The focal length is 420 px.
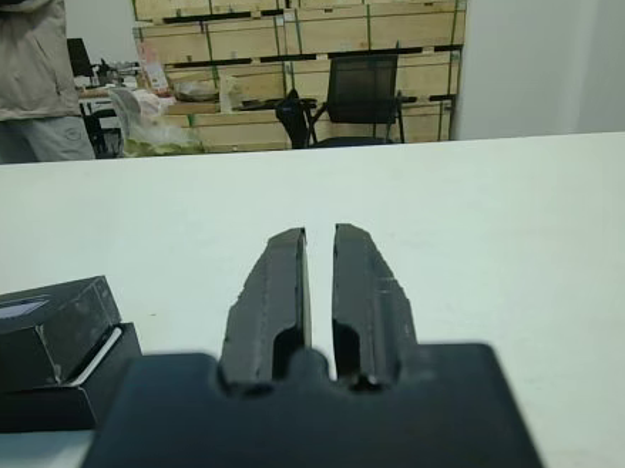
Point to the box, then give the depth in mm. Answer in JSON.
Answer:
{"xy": [29, 399], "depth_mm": 164}

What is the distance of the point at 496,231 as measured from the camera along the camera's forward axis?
345 mm

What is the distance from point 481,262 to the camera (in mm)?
295

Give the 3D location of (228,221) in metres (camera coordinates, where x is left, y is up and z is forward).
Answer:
(0.080, 0.012, 0.403)

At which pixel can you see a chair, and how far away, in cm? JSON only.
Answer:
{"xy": [355, 103], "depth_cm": 256.3}

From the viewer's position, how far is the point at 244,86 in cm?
284.3

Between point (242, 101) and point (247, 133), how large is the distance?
0.755 feet

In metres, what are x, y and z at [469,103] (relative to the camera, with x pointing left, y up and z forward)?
(-0.941, 0.786, 2.561)

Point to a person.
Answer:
(0,17)

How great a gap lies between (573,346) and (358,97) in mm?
2504

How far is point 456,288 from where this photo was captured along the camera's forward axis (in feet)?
0.865

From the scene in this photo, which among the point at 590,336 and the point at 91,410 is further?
the point at 590,336

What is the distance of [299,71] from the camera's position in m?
2.791

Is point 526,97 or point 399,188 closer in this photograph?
point 399,188

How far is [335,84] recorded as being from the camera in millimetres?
2571

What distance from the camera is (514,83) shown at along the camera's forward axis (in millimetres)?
2451

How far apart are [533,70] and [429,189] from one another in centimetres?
241.8

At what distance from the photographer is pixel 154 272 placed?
0.307 m

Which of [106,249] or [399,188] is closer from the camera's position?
[106,249]

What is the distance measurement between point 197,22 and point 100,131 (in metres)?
1.306
